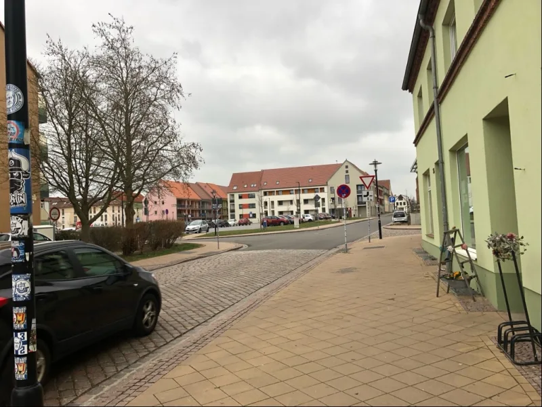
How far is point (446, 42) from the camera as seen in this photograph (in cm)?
885

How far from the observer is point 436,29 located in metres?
9.37

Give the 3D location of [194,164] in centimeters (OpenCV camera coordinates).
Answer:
(-476, -244, 2533)

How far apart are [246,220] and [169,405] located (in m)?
75.9

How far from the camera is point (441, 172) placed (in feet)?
29.6

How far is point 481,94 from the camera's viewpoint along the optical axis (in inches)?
235

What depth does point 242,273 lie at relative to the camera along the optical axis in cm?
1248

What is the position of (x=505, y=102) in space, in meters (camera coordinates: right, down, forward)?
(2.99, -1.29, 5.15)

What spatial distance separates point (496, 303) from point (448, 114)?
4.18m

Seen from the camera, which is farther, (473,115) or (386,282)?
(386,282)

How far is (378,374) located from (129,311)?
342cm

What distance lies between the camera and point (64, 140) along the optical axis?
62.6 ft

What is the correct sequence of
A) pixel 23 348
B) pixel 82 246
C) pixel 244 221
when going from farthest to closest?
pixel 244 221
pixel 82 246
pixel 23 348

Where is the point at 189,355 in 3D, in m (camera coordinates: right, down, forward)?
(-1.01, 1.87, 4.99)

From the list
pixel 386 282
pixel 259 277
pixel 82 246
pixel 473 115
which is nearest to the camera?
pixel 82 246

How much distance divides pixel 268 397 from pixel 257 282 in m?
7.05

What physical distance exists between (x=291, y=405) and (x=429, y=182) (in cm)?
1124

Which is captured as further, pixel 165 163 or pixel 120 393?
pixel 165 163

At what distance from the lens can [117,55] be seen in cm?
2358

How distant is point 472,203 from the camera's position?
725cm

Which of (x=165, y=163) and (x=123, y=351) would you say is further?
(x=165, y=163)

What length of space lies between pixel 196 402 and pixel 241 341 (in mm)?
1839

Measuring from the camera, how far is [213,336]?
578 cm
